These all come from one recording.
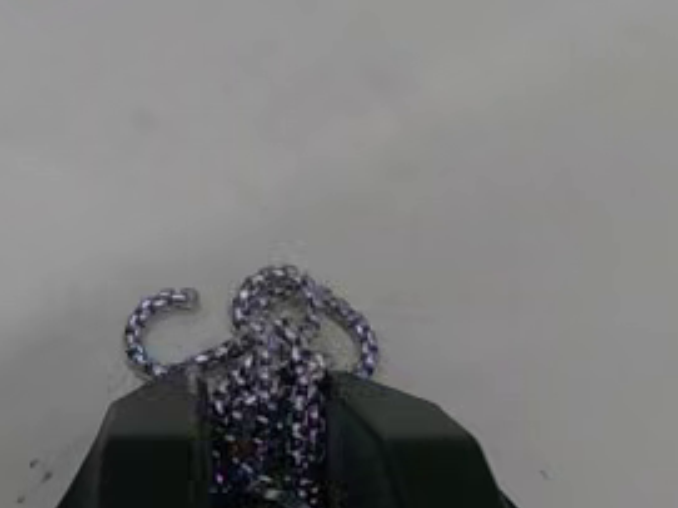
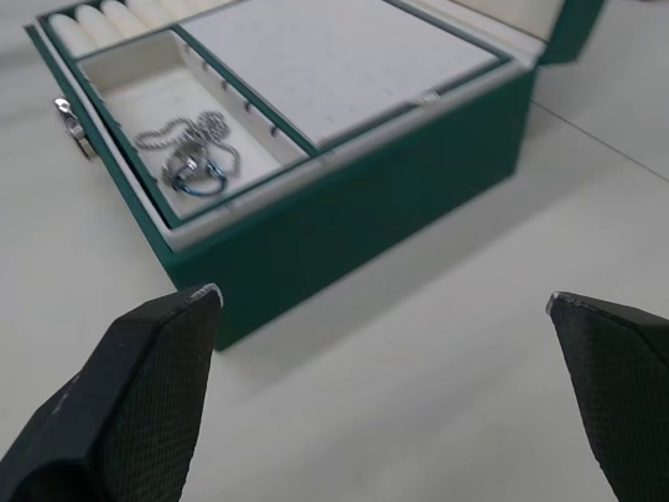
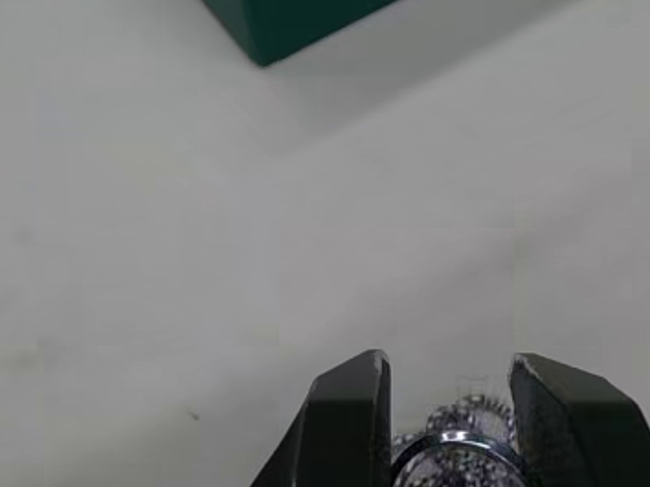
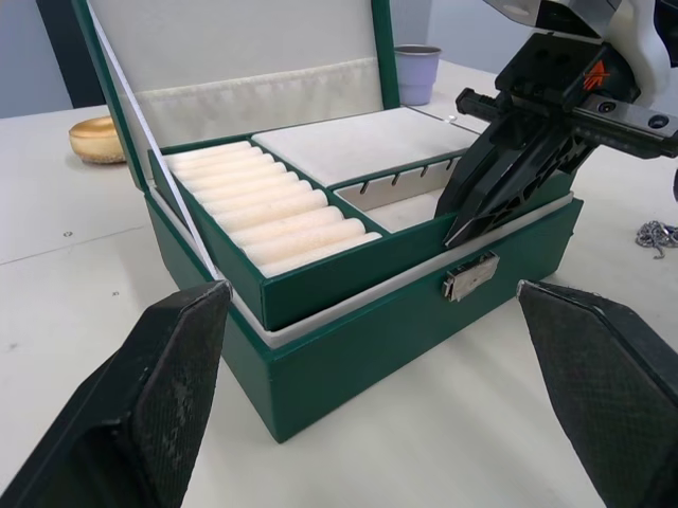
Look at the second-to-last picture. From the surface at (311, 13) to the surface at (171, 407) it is 93 mm.
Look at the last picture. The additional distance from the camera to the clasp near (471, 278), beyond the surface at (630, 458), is 143 mm.
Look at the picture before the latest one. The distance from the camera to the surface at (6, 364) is 137 mm.
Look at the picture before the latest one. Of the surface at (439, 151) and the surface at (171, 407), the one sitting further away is the surface at (439, 151).
